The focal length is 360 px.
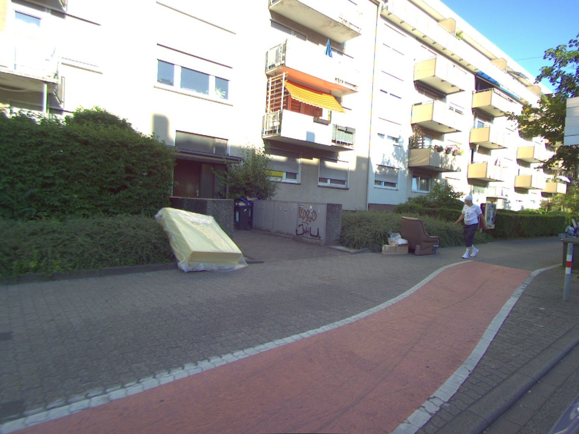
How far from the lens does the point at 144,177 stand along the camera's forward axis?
8.33 metres

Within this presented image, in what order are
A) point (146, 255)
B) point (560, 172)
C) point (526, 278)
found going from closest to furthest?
point (146, 255)
point (526, 278)
point (560, 172)

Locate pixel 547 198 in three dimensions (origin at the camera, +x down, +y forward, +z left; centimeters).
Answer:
(-176, 3428, -2534)

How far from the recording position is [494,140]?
27955mm

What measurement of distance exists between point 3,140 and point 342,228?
8119 millimetres

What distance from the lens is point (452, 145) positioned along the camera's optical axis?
81.2 ft

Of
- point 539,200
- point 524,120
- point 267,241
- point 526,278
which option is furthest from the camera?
point 539,200

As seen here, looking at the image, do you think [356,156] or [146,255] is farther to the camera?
[356,156]

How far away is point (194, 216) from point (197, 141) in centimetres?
742

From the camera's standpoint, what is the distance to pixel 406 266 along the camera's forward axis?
305 inches

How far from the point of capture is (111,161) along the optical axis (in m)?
7.86

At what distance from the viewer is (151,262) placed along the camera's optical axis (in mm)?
6192

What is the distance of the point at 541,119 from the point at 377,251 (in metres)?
9.29

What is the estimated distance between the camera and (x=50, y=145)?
23.6ft

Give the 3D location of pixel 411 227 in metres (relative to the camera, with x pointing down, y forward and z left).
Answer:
(0.27, 9.84, -3.38)

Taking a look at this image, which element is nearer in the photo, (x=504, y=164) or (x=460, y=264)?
(x=460, y=264)

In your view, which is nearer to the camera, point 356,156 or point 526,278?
point 526,278

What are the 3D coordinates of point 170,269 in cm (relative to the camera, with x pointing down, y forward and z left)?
(86, 615, 200)

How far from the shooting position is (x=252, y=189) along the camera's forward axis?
13369 mm

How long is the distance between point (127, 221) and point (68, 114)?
194 inches

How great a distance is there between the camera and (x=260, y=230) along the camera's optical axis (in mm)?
12605

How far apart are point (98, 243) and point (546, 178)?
41612 mm

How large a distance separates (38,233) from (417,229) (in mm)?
8389
